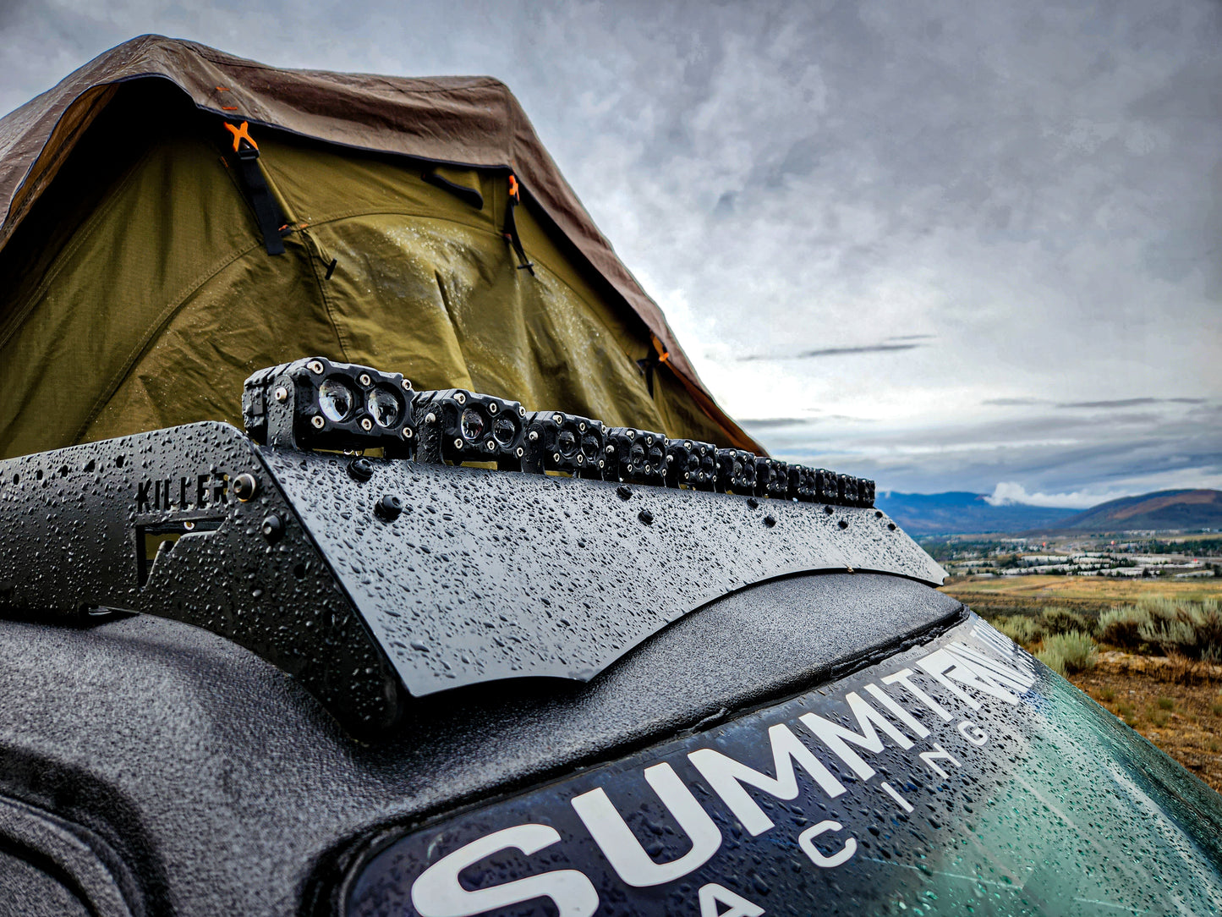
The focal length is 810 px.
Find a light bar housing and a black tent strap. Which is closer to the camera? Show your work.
Light bar housing: pixel (329, 408), depth ≈ 40.4 cm
Black tent strap: pixel (257, 189), depth ≈ 108.3 cm
Comparison: 40.4 < 108.3
Closer: light bar housing
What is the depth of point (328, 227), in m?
1.162
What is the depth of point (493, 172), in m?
1.387
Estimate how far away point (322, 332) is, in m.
1.150
